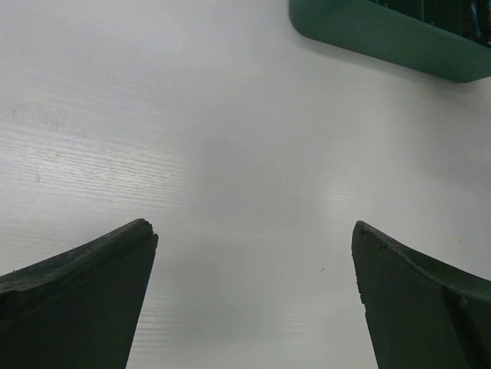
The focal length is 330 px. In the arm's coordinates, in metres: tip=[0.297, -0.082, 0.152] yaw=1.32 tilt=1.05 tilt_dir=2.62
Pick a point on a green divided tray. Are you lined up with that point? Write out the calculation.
Green divided tray: at (371, 28)
Where the gripper would land if lowered vertically: (185, 224)
Gap right in the image ~ 0.157 m
Gap up in the image ~ 0.185 m
Image right, in the arm's axes = (cos(yaw), sin(yaw)) = (cos(1.32), sin(1.32)) = (0.248, 0.969)
Image up, in the arm's axes = (-sin(yaw), cos(yaw)) = (-0.969, 0.248)
Move = gap right * image right + gap up * image up = 0.157 * (0.248, 0.969) + 0.185 * (-0.969, 0.248) = (-0.140, 0.198) m
Target = tip + move = (0.297, -0.082) + (-0.140, 0.198) = (0.157, 0.116) m
Length of the move = sqrt((-0.140)**2 + 0.198**2) = 0.242 m
Lined up (within 0.02 m)? 0.242 >= 0.02, so no
